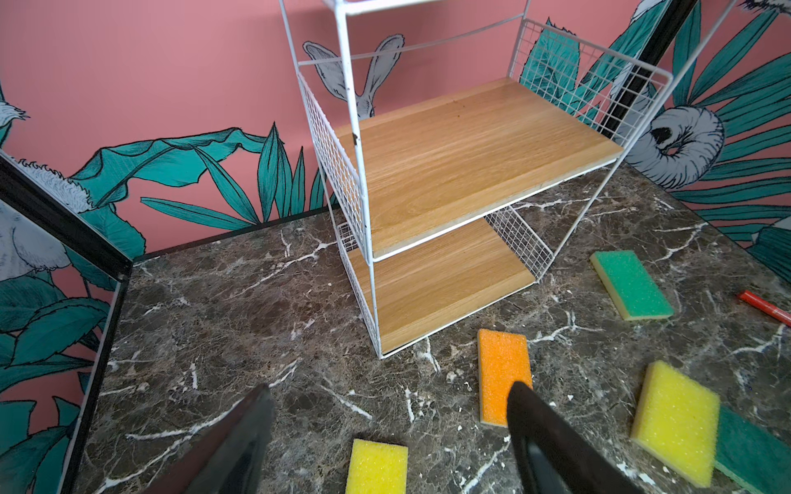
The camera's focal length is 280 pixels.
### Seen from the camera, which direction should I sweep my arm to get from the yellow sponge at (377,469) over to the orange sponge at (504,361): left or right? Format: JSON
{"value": "right"}

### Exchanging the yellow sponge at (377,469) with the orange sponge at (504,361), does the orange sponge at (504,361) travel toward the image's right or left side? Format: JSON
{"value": "left"}

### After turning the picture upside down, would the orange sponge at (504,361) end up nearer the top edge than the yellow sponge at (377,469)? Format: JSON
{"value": "no"}

